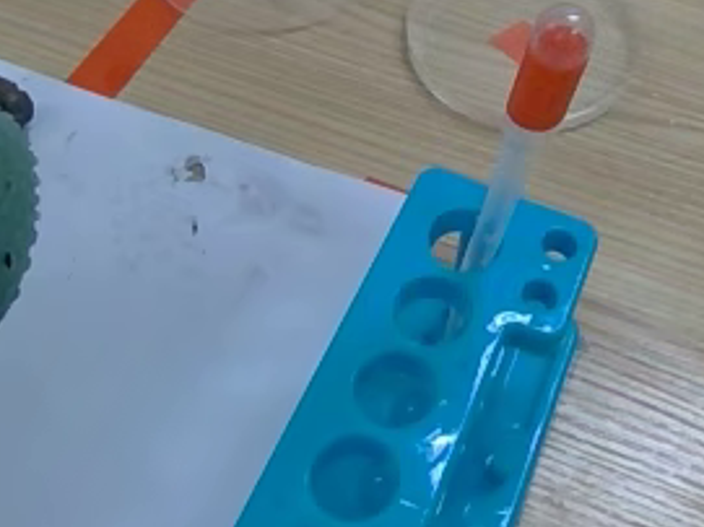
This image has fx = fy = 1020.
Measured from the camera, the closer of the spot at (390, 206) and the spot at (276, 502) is the spot at (276, 502).
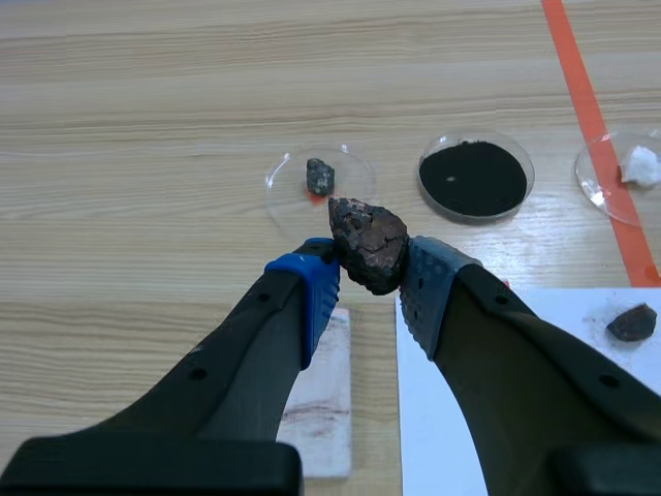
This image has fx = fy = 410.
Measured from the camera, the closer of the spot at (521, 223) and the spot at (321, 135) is the spot at (521, 223).
